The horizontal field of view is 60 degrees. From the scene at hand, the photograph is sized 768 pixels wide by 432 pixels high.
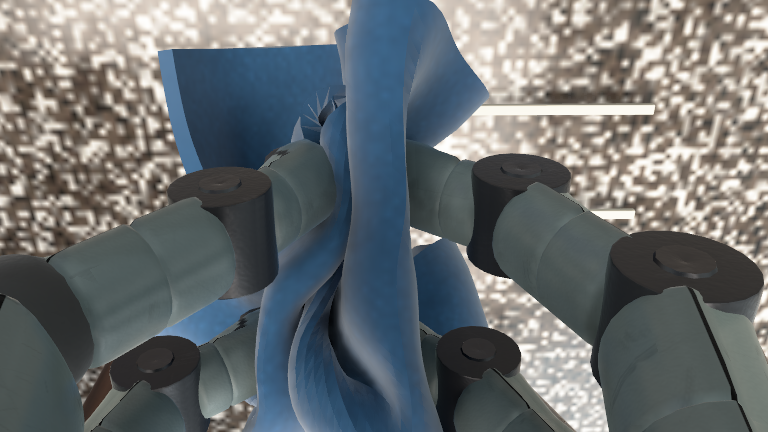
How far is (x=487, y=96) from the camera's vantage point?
0.442ft

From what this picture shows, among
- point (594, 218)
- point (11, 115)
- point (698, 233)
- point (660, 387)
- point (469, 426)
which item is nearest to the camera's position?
point (660, 387)

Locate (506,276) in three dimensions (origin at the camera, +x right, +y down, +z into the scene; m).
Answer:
(0.020, 0.010, 0.109)

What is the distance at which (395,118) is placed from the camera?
0.355 feet

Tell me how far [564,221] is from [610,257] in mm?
13

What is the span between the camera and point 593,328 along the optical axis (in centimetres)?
8.7

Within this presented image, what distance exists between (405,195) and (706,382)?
0.057 m

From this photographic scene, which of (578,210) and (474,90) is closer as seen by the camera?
(578,210)

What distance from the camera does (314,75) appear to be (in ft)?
0.525

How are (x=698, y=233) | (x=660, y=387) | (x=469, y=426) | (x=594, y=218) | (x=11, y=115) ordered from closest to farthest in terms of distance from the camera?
(x=660, y=387), (x=594, y=218), (x=469, y=426), (x=11, y=115), (x=698, y=233)

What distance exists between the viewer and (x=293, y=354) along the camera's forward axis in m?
0.118

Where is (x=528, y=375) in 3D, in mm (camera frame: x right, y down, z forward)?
(142, 157, 652)

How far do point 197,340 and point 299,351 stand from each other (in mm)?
51

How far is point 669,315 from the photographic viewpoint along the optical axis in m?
0.071

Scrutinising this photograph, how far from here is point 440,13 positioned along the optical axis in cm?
11.1

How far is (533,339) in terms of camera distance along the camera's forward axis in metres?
0.632

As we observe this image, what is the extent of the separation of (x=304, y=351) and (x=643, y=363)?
0.065 metres

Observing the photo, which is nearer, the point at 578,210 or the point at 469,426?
the point at 578,210

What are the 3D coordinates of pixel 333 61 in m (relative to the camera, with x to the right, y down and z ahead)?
(-0.012, -0.036, 0.157)

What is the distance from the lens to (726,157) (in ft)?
1.814

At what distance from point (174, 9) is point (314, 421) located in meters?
0.445

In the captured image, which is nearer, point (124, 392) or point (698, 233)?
point (124, 392)

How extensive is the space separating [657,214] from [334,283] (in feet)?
1.678
